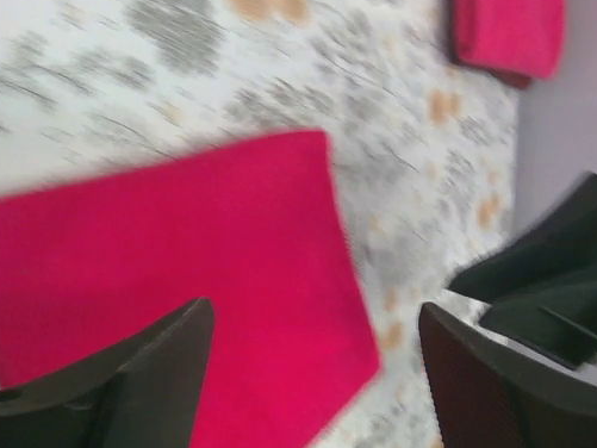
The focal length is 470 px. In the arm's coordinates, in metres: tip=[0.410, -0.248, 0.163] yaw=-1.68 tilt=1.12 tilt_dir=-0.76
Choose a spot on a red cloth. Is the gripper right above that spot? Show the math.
Red cloth: pixel (61, 272)
Spot straight below the gripper: (112, 276)
Gap right in the picture ≈ -0.023 m
Gap up in the picture ≈ 0.004 m
Picture right, in the arm's axes = (cos(yaw), sin(yaw)) = (cos(-1.68), sin(-1.68)) = (-0.109, -0.994)
Picture up, in the arm's axes = (-sin(yaw), cos(yaw)) = (0.994, -0.109)
Move = gap right × picture right + gap up × picture up = -0.023 × (-0.109, -0.994) + 0.004 × (0.994, -0.109) = (0.006, 0.022) m
Goal = tip + move = (0.410, -0.248) + (0.006, 0.022) = (0.416, -0.226) m
Distance to move = √(0.006² + 0.022²) = 0.023 m
Lined up (within 0.02 m)? 0.023 ≥ 0.02, so no
